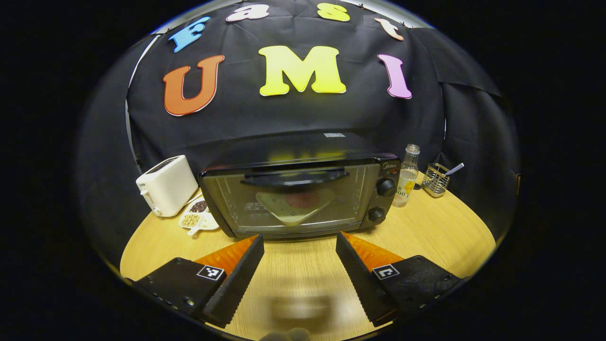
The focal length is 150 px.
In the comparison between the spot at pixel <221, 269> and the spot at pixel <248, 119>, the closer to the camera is the spot at pixel <221, 269>.
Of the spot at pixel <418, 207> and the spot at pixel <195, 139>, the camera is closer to the spot at pixel <418, 207>.
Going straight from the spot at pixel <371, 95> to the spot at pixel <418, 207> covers 512 mm.
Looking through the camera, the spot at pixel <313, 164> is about 198 mm away.
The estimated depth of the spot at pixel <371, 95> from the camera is 504 mm.
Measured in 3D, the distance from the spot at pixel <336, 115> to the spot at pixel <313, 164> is 425 mm.
